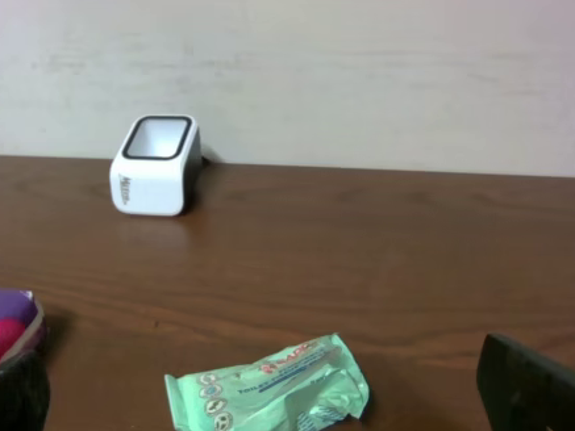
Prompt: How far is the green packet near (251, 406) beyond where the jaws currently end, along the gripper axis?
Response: 0.107 meters

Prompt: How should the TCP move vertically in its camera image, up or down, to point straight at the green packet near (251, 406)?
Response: down

